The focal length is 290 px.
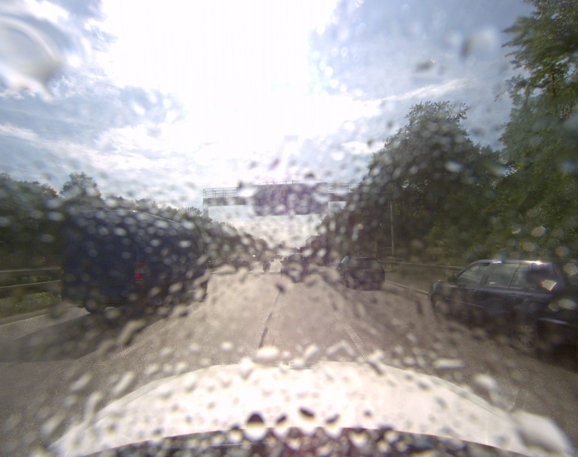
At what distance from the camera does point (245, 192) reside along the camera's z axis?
1278 inches

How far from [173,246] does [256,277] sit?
11.0 meters

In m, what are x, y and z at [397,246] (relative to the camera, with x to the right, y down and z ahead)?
(11.49, 1.90, 30.68)

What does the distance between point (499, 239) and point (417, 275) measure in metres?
5.17

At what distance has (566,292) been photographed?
3626mm

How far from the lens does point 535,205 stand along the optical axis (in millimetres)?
18099

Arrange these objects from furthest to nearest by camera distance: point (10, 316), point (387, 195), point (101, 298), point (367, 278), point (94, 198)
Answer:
point (94, 198)
point (387, 195)
point (367, 278)
point (10, 316)
point (101, 298)

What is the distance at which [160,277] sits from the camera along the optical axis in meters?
7.59

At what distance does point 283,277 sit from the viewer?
1641cm

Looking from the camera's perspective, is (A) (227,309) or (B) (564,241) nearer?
(A) (227,309)

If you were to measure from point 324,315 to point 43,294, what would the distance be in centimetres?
999

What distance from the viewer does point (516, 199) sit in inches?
744

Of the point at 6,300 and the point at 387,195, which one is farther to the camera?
the point at 387,195

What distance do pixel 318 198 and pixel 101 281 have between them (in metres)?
26.1

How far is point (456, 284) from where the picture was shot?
5.86 metres

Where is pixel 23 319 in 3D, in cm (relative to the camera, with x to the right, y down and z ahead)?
(-727, 246, 786)

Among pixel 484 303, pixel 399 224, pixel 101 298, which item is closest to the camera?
pixel 484 303

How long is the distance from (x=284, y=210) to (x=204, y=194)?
8.73m

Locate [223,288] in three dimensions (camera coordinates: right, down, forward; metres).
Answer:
(-2.98, 2.68, 13.06)

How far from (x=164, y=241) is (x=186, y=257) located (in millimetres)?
1459

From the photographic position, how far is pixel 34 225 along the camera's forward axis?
58.5 metres

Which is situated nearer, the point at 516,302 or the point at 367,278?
the point at 516,302

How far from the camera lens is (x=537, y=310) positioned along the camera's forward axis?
3.89m
